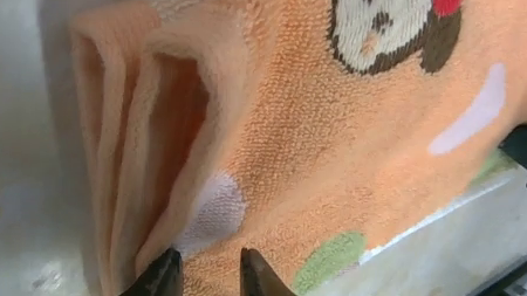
Q: Is it a move to the right to line the TCP up with the orange towel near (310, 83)?
1. Yes
2. No
A: 1. Yes
Q: Along the approach direction, how far must the gripper still advance to reach the orange towel?
A: 15 millimeters.
